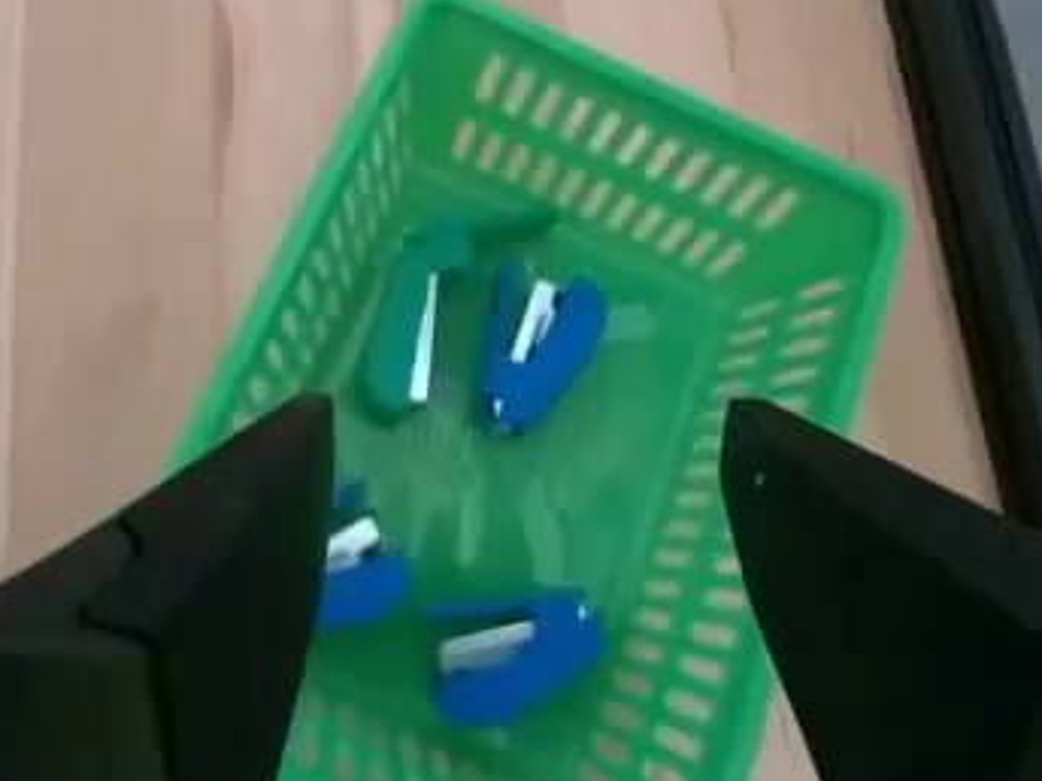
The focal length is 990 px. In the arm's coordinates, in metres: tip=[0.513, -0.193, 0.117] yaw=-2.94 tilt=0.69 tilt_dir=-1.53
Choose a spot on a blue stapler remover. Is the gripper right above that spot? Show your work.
Blue stapler remover: at (507, 667)
Spot straight below the gripper: (419, 528)
Gap right in the image: about 0.018 m
Gap up in the image: about -0.029 m
Image right, in the arm's axes = (cos(yaw), sin(yaw)) = (cos(-2.94), sin(-2.94)) = (-0.980, -0.200)
Image up, in the arm's axes = (-sin(yaw), cos(yaw)) = (0.200, -0.980)
Move = gap right * image right + gap up * image up = 0.018 * (-0.980, -0.200) + (-0.029) * (0.200, -0.980) = (-0.023, 0.025) m
Goal = tip + move = (0.513, -0.193) + (-0.023, 0.025) = (0.490, -0.168) m
Distance to move = sqrt((-0.023)^2 + 0.025^2) = 0.034 m
Lined up (within 0.02 m)? 0.034 >= 0.02, so no
